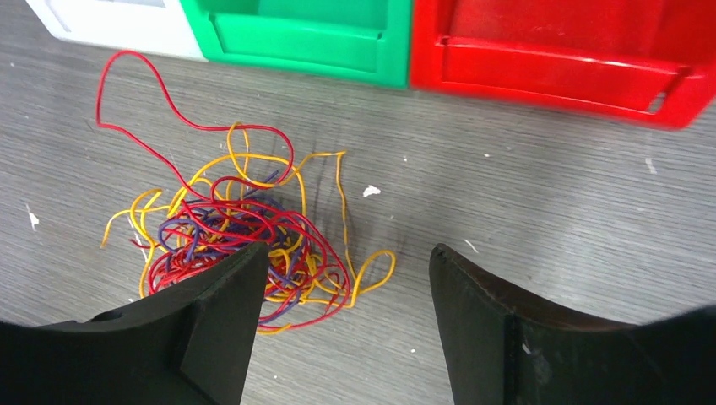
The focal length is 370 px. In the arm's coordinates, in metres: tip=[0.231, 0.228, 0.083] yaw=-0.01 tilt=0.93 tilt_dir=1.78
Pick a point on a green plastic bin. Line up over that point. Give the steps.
Green plastic bin: at (339, 38)
Spot straight below the gripper: (381, 240)
Gap right in the picture ≈ -0.010 m
Gap up in the picture ≈ 0.101 m
Picture right, in the arm's axes = (cos(yaw), sin(yaw)) = (cos(-0.01), sin(-0.01)) = (1.000, -0.010)
Picture up, in the arm's axes = (-sin(yaw), cos(yaw)) = (0.010, 1.000)
Move = gap right · picture right + gap up · picture up = -0.010 · (1.000, -0.010) + 0.101 · (0.010, 1.000) = (-0.009, 0.101) m
Target = tip + move = (0.231, 0.228) + (-0.009, 0.101) = (0.222, 0.329) m
Distance to move = √((-0.009)² + 0.101²) = 0.101 m
Lined up before moving (within 0.02 m)? 0.101 ≥ 0.02, so no
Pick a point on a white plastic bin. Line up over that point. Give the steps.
White plastic bin: at (143, 25)
Spot straight below the gripper: (381, 240)
Gap right in the picture ≈ -0.130 m
Gap up in the picture ≈ 0.126 m
Picture right, in the arm's axes = (cos(yaw), sin(yaw)) = (cos(-0.01), sin(-0.01)) = (1.000, -0.010)
Picture up, in the arm's axes = (-sin(yaw), cos(yaw)) = (0.010, 1.000)
Move = gap right · picture right + gap up · picture up = -0.130 · (1.000, -0.010) + 0.126 · (0.010, 1.000) = (-0.129, 0.127) m
Target = tip + move = (0.231, 0.228) + (-0.129, 0.127) = (0.102, 0.355) m
Distance to move = √((-0.129)² + 0.127²) = 0.181 m
Lined up before moving (within 0.02 m)? 0.181 ≥ 0.02, so no
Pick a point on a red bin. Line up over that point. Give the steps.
Red bin: at (604, 56)
Spot straight below the gripper: (381, 240)
Gap right in the picture ≈ 0.102 m
Gap up in the picture ≈ 0.078 m
Picture right, in the arm's axes = (cos(yaw), sin(yaw)) = (cos(-0.01), sin(-0.01)) = (1.000, -0.010)
Picture up, in the arm's axes = (-sin(yaw), cos(yaw)) = (0.010, 1.000)
Move = gap right · picture right + gap up · picture up = 0.102 · (1.000, -0.010) + 0.078 · (0.010, 1.000) = (0.103, 0.077) m
Target = tip + move = (0.231, 0.228) + (0.103, 0.077) = (0.334, 0.305) m
Distance to move = √(0.103² + 0.077²) = 0.129 m
Lined up before moving (within 0.02 m)? 0.129 ≥ 0.02, so no
